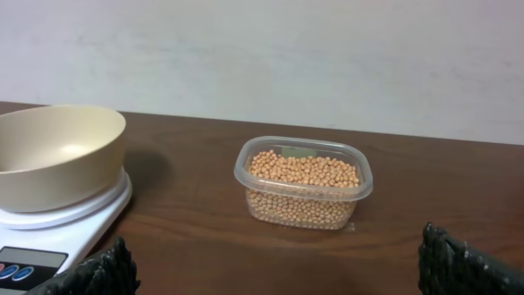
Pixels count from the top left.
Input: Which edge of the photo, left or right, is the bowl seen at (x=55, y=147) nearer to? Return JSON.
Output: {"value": "left"}
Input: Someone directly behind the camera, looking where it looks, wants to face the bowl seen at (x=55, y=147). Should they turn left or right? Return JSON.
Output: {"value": "left"}
